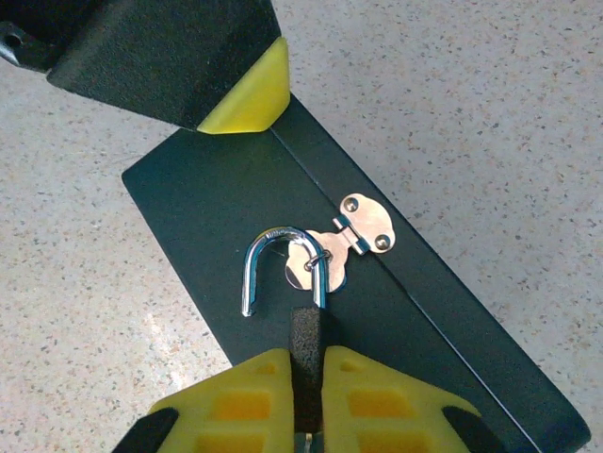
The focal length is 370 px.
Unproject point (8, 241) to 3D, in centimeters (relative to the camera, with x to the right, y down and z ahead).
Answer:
(-24.7, 0.9, 30.6)

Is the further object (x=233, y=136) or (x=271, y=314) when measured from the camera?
(x=233, y=136)

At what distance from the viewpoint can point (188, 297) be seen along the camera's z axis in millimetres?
263

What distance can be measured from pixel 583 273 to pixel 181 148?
0.237 meters

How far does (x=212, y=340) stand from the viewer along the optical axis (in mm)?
252

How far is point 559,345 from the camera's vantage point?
21.3cm

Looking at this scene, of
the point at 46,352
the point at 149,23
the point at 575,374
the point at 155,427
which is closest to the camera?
the point at 155,427

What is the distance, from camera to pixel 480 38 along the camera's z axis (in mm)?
273

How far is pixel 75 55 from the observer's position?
0.084 meters

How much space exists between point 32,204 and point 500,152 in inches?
14.62

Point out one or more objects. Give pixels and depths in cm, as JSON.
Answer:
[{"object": "box", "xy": [217, 189], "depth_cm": 13.6}, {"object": "padlock", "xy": [308, 326], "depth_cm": 9.0}]

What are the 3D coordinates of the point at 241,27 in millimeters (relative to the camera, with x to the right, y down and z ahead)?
(-15, -51, 92)

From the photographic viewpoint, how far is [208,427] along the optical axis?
5.9 centimetres

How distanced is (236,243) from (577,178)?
0.751ft

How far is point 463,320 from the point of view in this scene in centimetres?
10.8

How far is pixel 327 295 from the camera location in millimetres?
117

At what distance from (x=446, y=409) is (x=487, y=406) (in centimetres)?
5.3

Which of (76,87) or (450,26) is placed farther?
(450,26)
